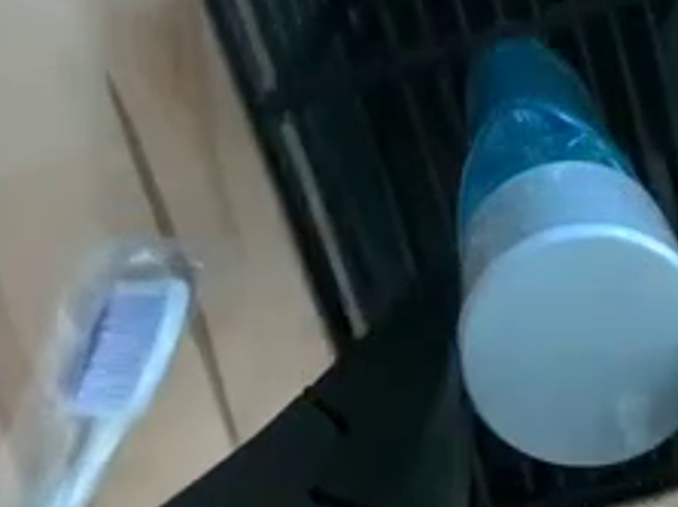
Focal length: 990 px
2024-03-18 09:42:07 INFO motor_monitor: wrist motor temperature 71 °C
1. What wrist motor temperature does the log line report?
The log line reports a wrist motor temperature of 71 °C.
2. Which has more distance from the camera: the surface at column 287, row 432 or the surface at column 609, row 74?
the surface at column 609, row 74
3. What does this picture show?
A toothbrush in clear plastic wrap is over a light wooden surface, next to a black slatted container with a blue bottle that has a pale cap.
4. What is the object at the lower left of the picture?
It is a toothbrush in clear plastic wrap.
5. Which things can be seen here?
A wrapped toothbrush, a blue bottle with a pale cap, a black slatted container and a light wooden surface.
